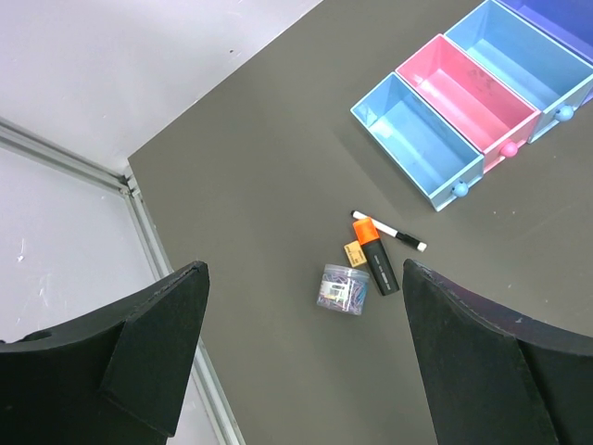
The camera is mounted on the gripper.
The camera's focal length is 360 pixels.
Q1. Moving the end light blue bin @ x=441, y=162 away from the photo's centre by pulling: which side is the puller on, left or right?
[1] left
[2] right
A1. 2

Q2. If a printed copy of the photo were rotated by 180 degrees once, where would the end light blue bin @ x=441, y=162 be, left or right?
[1] right
[2] left
A2. 2

Q3. Suppose the image is cut down the middle and the two halves trade places. Would the part of the pink bin @ x=495, y=120 then sit in the right-hand half?
[1] yes
[2] no
A3. 2

